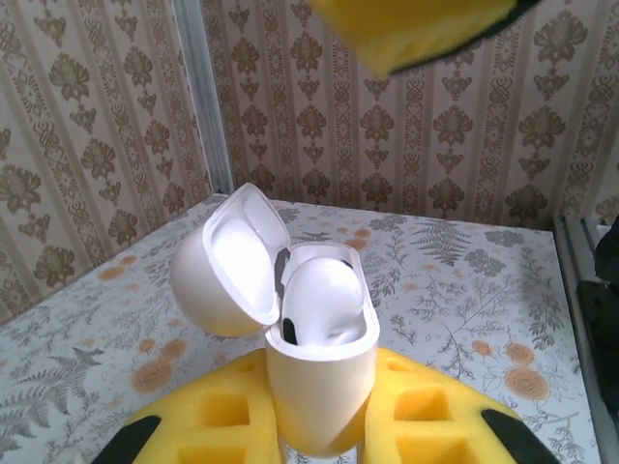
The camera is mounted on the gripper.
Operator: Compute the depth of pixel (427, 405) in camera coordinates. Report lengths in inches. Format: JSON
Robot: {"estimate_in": 2.8}
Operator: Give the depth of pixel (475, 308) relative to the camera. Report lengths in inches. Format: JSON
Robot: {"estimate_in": 18.9}
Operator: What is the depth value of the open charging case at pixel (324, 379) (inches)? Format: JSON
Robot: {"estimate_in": 2.4}
